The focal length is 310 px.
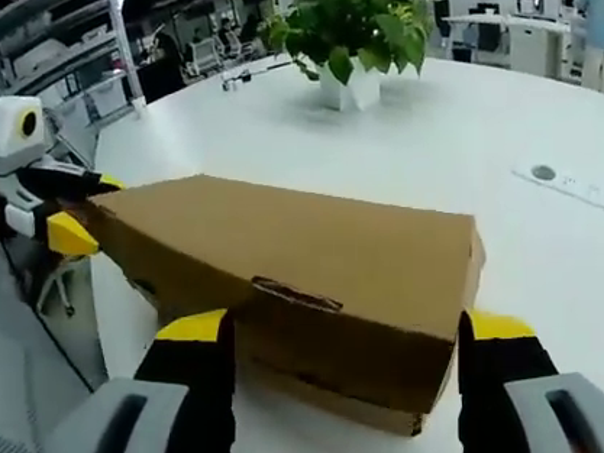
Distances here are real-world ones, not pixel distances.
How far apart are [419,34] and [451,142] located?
0.892ft

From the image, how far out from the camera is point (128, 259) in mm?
182

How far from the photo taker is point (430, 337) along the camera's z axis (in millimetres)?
89

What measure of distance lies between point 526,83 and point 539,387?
88.9 cm

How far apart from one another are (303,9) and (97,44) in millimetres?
1890

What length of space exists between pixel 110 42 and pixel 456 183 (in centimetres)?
237.9

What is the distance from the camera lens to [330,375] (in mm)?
117

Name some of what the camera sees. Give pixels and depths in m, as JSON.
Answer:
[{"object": "potted plant", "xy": [345, 35], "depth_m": 0.498}, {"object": "shoe box", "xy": [299, 261], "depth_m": 0.137}, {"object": "small round disc", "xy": [543, 174], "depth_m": 0.335}]

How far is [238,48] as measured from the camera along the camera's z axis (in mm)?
4649

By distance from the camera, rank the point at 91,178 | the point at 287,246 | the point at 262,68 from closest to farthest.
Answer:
the point at 287,246, the point at 91,178, the point at 262,68

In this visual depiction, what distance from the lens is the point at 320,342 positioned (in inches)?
4.42

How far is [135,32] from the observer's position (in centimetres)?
442.0

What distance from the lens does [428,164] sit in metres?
0.424

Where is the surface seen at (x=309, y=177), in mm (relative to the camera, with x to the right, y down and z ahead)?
(11, -77, 473)

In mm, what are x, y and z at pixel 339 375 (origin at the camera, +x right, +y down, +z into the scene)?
(13, 62, 115)

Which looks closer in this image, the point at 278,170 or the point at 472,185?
the point at 472,185

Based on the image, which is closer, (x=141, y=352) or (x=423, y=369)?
(x=423, y=369)

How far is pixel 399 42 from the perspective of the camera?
486 millimetres
